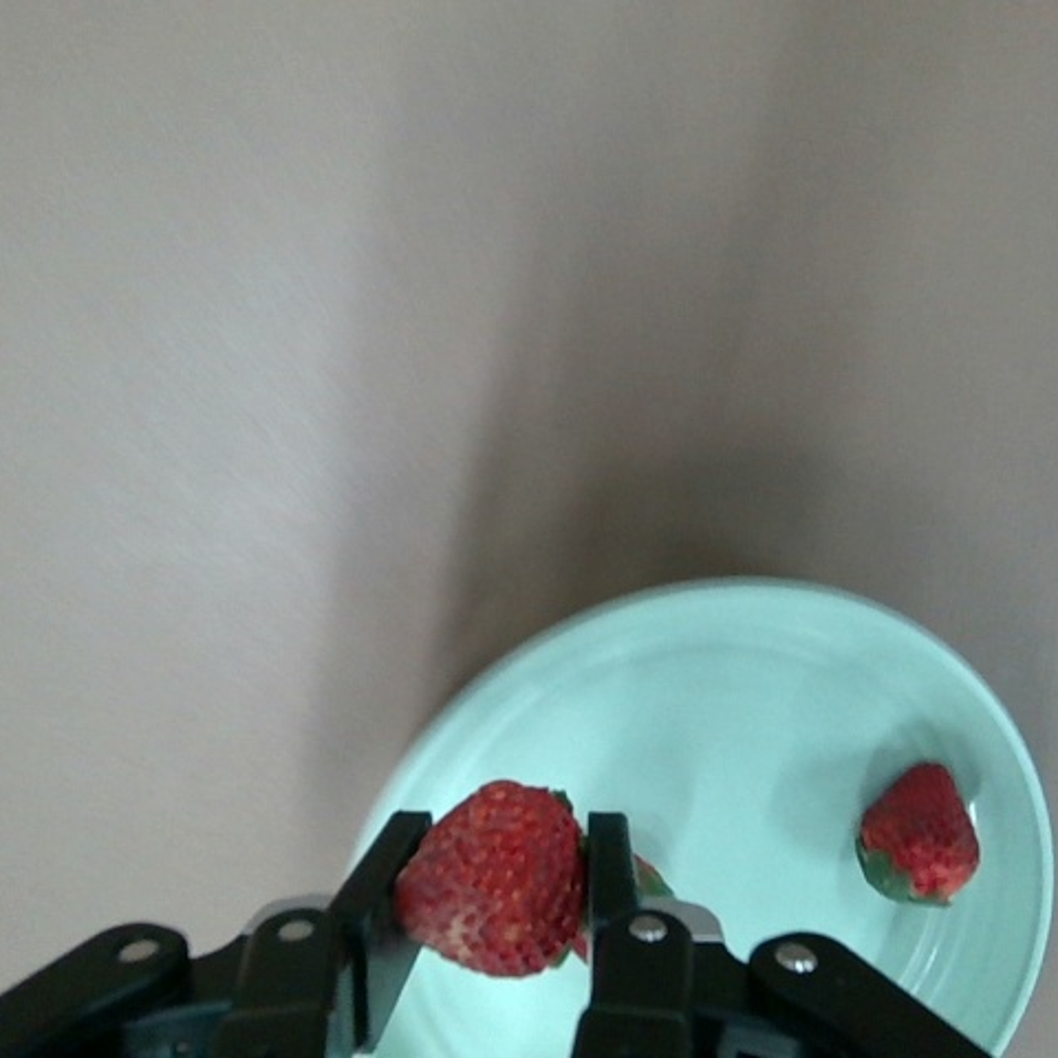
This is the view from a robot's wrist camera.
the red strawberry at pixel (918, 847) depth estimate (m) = 0.235
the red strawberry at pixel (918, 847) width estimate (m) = 0.032
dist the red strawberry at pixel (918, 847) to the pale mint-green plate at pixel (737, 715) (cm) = 6.1
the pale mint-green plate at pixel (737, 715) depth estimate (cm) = 24.4
